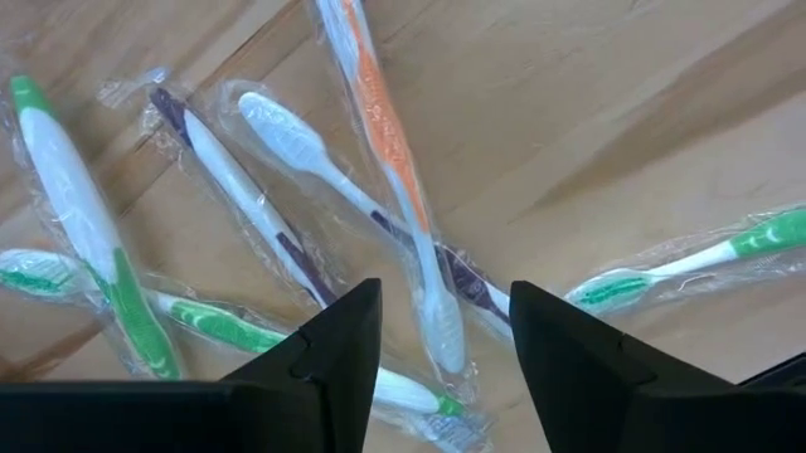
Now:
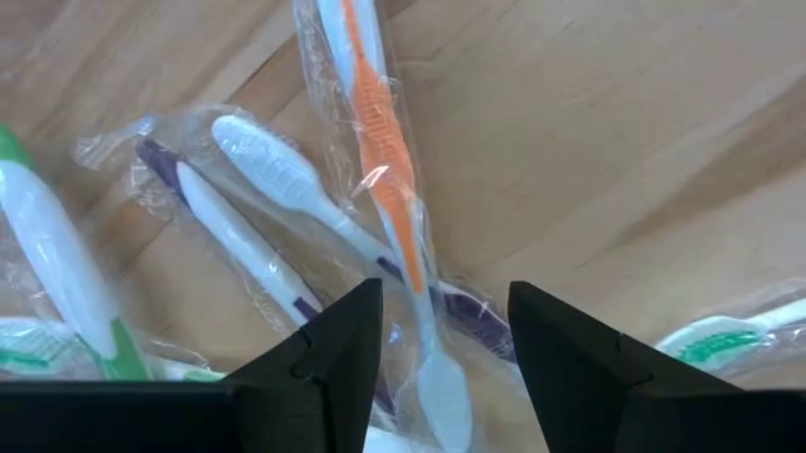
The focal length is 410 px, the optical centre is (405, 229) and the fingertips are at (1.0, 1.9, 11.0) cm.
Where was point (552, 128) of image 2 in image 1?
[488, 105]
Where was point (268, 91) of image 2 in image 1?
[255, 61]
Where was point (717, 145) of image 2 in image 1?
[619, 125]
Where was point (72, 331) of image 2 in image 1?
[81, 260]
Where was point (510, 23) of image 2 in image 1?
[453, 15]
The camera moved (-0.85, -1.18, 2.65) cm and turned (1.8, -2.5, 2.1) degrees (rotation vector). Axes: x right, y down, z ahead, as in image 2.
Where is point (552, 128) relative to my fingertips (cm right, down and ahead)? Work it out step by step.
In image 1: (488, 105)
Lens distortion: small
Without the rotation = (488, 105) rotated by (-1.8, 2.5, -2.1) degrees = (502, 115)
Shift in x = 502 - 552 = -50 px
Pixels from centre = 502 - 405 = 97 px
Depth = (focal length × move right - pixels from centre × move ahead) / shift = (410 × (-0.85) - 97 × 2.65) / (-50) = (-348.5 - 257.05) / (-50) = -605.55 / (-50) = 12.1 cm
Right of the camera = (x - centre x) × depth / focal length = (552 - 405) × 12.1 / 410 = 4.3 cm
Down from the camera = (y - centre y) × depth / focal length = (128 - 229) × 12.1 / 410 = -3.0 cm
From the fingertips = (right, down, depth) - fingertips = (4.3, -3.0, 12.1) - (1.0, 1.9, 11.0) = (3.3, -4.9, 1.1) cm
Between the fingers? no
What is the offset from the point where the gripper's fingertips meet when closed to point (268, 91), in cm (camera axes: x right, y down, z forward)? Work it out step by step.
In image 1: (255, 61)
Lens distortion: small
Without the rotation = (255, 61) rotated by (-1.8, 2.5, -2.1) degrees = (271, 83)
Shift in y = 83 - 91 = -8 px, too small to triangulate
Estimated depth ≈ 11.1 cm
Right of the camera = (x - centre x) × depth / focal length = (268 - 405) × 11.1 / 410 = -3.7 cm
Down from the camera = (y - centre y) × depth / focal length = (91 - 229) × 11.1 / 410 = -3.7 cm
From the fingertips = (right, down, depth) - fingertips = (-3.7, -3.7, 11.1) - (1.0, 1.9, 11.0) = (-4.7, -5.6, 0.1) cm
Between the fingers? no
